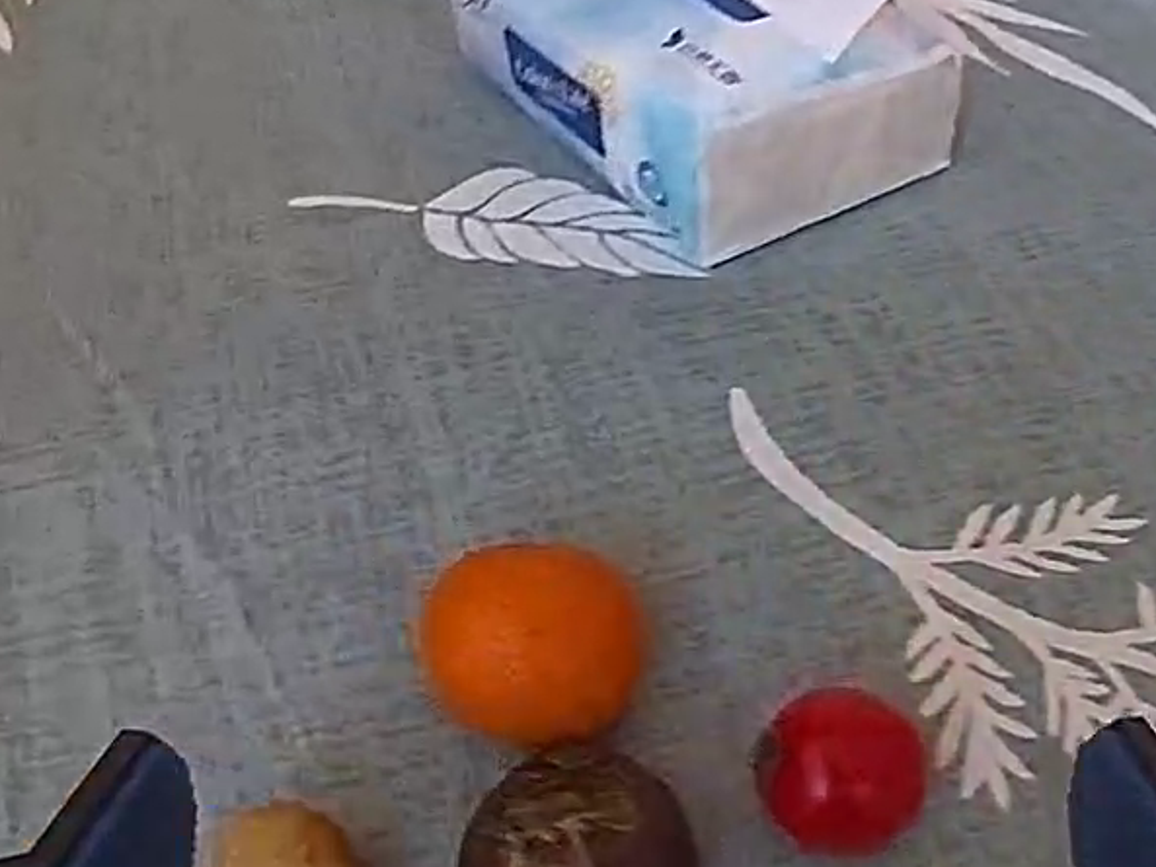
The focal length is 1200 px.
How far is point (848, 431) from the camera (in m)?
0.265
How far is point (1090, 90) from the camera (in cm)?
37.3
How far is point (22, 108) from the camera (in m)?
0.336
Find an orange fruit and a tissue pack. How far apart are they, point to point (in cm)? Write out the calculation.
Orange fruit: pixel (529, 638), depth ≈ 19.4 cm
Tissue pack: pixel (659, 57), depth ≈ 28.6 cm
Difference across the image ≈ 12.6 cm
Depth difference = 28.6 - 19.4 = 9.2 cm
Distance = sqrt(difference across the image^2 + depth difference^2) = sqrt(12.6^2 + 9.2^2) = 15.6 cm
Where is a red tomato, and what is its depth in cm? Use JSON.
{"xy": [833, 760], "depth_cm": 18.9}
